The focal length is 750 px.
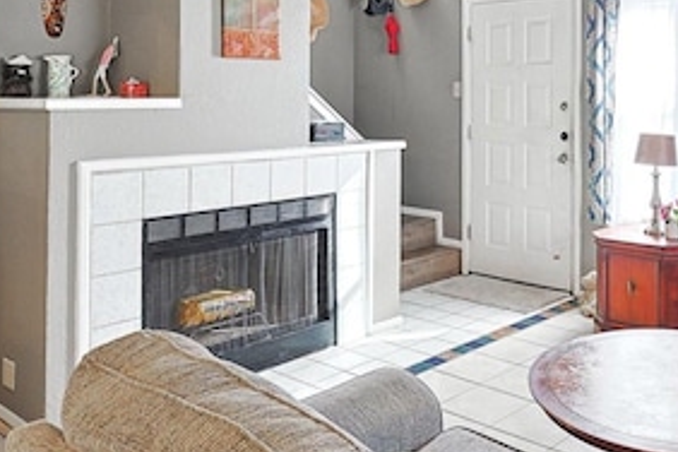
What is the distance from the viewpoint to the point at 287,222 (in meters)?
4.08

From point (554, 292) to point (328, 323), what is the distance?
5.69 ft

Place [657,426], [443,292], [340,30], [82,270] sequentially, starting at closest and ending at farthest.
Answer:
[657,426]
[82,270]
[443,292]
[340,30]

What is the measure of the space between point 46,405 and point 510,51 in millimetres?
3458

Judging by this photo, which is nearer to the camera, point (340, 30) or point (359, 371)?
point (359, 371)

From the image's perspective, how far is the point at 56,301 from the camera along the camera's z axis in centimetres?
342

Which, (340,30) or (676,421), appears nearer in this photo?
(676,421)

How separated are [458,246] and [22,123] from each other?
333cm

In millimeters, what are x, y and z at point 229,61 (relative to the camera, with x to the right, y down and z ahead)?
(-513, -810, 3804)

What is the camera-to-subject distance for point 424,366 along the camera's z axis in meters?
3.98

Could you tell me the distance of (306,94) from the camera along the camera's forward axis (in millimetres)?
4143

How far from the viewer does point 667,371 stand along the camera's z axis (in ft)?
7.56

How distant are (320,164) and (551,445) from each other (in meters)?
1.89

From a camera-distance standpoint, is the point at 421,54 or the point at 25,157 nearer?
the point at 25,157

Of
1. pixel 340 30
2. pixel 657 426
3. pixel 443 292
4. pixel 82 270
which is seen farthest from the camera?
pixel 340 30

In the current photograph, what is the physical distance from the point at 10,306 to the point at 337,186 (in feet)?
5.12

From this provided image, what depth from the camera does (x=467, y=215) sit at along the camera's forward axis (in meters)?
5.73

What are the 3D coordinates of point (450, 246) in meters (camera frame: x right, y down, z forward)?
(0.88, 0.16, 5.91)

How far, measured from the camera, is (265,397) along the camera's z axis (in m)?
1.27

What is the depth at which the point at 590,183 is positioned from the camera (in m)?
4.82

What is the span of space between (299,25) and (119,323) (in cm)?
167

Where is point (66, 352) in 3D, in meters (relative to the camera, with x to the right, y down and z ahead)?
(-1.06, 0.48, 3.48)

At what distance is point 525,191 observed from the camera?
5269mm
